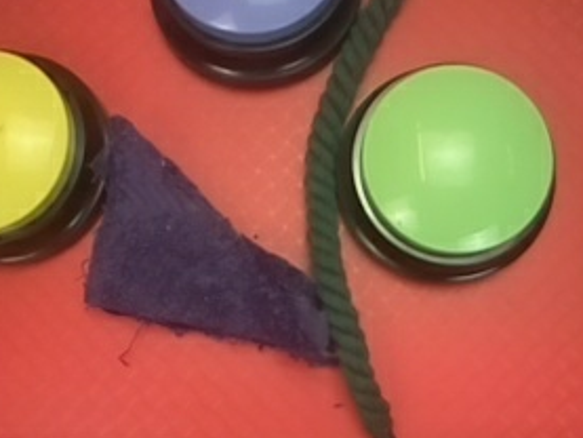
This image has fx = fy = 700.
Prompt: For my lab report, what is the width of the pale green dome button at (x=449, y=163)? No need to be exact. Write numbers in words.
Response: eight centimetres

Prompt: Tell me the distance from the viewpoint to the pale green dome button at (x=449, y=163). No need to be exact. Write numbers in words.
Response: twenty-six centimetres

